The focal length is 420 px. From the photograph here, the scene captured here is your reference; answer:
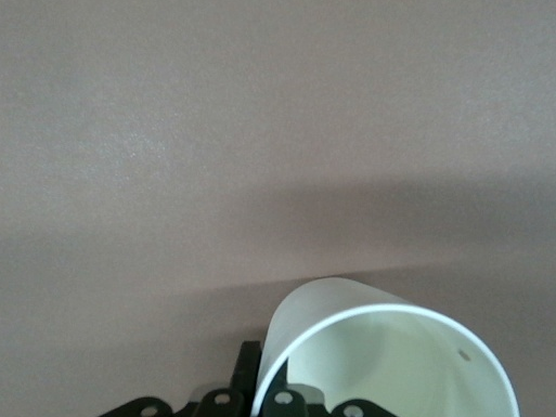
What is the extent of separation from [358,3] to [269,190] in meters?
0.090

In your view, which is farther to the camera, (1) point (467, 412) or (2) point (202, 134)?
(2) point (202, 134)

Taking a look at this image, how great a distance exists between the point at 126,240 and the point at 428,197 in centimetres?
13.9

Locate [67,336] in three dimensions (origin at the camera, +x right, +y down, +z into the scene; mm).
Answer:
(-99, 60, 197)

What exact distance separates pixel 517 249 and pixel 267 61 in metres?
0.143

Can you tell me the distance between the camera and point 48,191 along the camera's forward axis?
0.631 feet

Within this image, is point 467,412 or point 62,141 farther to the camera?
point 62,141

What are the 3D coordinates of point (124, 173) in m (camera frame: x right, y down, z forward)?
(-0.069, -0.015, 0.191)

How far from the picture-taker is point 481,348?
0.129 metres

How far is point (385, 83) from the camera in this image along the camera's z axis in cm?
18.6

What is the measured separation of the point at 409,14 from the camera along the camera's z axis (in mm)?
184

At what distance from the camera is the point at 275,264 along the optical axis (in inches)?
7.57

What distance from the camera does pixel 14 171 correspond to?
0.192m

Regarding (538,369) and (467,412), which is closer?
(467,412)

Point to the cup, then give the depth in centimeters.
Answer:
(395, 387), 18.1 centimeters

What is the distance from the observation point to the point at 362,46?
0.608 feet

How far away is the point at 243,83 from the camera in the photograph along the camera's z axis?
187mm

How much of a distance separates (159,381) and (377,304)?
0.407 feet
